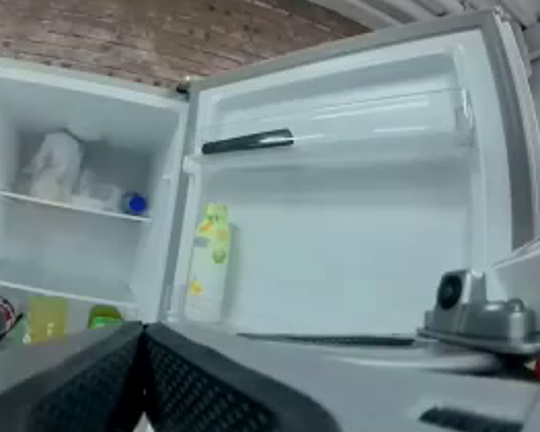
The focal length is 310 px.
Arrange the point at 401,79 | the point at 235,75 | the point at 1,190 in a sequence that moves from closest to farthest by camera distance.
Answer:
the point at 401,79 → the point at 235,75 → the point at 1,190

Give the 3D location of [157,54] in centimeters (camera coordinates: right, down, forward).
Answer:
(-44.1, -69.2, 115.6)

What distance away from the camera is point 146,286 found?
2.144 feet

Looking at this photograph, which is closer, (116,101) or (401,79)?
(401,79)

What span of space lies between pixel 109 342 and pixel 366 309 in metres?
0.333

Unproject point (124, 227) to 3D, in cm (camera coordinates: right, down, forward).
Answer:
(-45.4, 4.4, 91.7)

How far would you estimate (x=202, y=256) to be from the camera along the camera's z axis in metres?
0.413

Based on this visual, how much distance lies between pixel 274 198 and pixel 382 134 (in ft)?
0.529

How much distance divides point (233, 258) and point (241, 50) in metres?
1.234

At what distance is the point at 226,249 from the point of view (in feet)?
1.401

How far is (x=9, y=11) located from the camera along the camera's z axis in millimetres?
819

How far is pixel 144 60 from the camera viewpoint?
3.694 ft

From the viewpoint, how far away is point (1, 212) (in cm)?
61.8

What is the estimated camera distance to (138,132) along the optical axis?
2.293 ft

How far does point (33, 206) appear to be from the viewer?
0.770 m

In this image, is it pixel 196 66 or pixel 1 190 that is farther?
pixel 196 66

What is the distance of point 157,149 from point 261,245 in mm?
486

